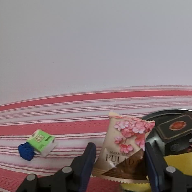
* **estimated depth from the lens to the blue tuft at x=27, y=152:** 22.9 cm.
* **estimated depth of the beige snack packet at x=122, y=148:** 10.6 cm.
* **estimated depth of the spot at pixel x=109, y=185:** 17.4 cm.
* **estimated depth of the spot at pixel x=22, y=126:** 35.1 cm.
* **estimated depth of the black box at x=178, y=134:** 18.6 cm.
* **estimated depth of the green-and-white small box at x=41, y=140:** 25.5 cm.
